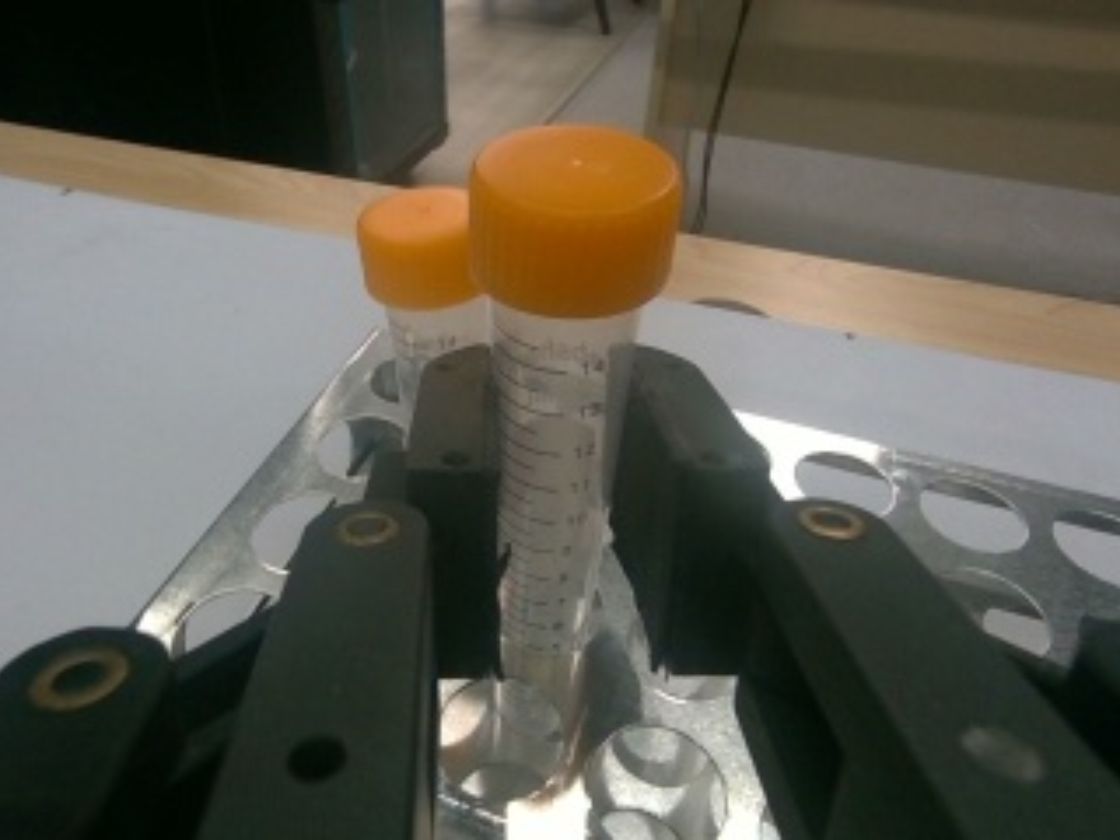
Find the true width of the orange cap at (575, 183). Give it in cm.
1.9

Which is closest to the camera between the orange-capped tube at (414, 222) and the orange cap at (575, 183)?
orange cap

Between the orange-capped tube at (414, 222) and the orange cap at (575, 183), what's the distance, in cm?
5.0

